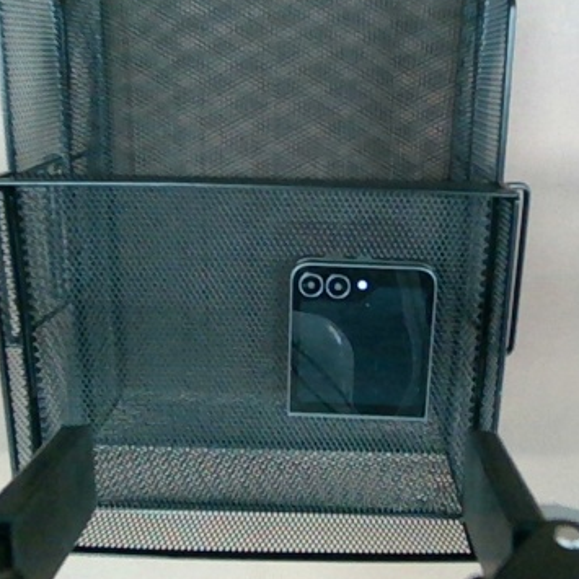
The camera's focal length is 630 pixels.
Input: Left or right: where is the small squarish black phone relative to the jaws?
1. left
2. right
Output: 2
Input: Robot self-check: advance 6 cm in gripper direction; still short of the small squarish black phone?
1. Yes
2. No
Output: 1
